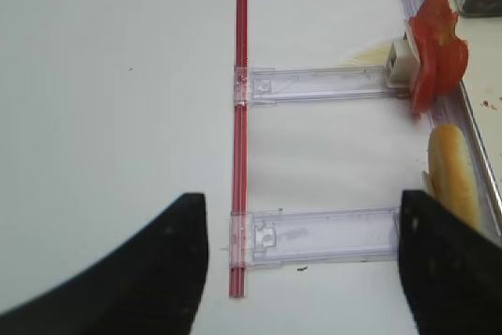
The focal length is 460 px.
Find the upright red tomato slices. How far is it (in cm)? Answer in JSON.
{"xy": [437, 54], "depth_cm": 36.9}
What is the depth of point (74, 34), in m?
0.44
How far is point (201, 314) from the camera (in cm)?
30.5
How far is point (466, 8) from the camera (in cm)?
44.6
